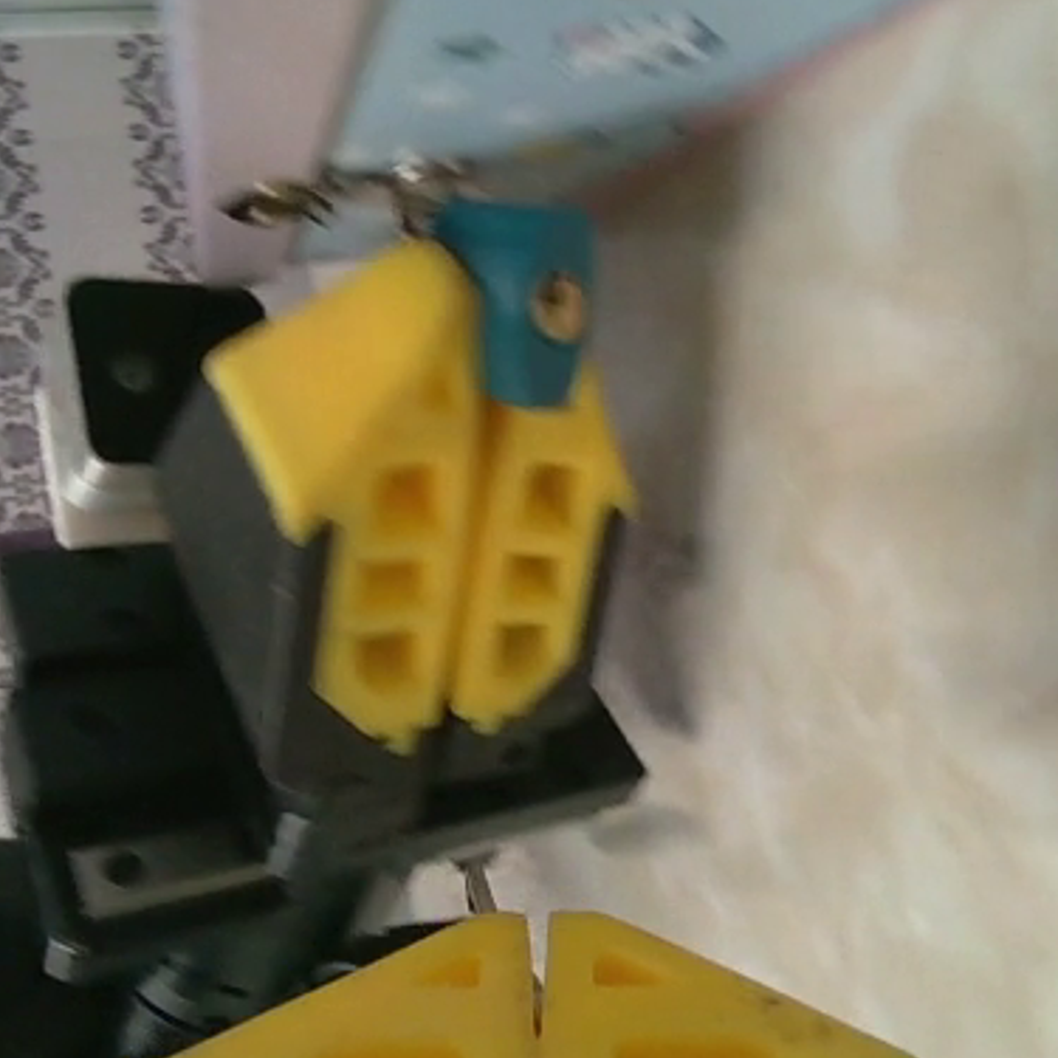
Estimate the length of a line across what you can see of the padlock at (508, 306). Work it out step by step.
Actual size ≈ 2.4 cm
Edges: (502, 400), (515, 203)
Size in the image = √((515 - 502)² + (400 - 203)²) = 197 px
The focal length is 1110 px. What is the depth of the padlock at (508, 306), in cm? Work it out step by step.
Distance from the camera = focal length · actual size / size in the image = 1110 · 2.4 / 197 = 13.5 cm
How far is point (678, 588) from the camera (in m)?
0.202
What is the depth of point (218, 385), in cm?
14.6
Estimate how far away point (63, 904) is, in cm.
15.1
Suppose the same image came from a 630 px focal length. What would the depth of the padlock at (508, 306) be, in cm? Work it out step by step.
Distance from the camera = focal length · actual size / size in the image = 630 · 2.4 / 197 = 7.7 cm
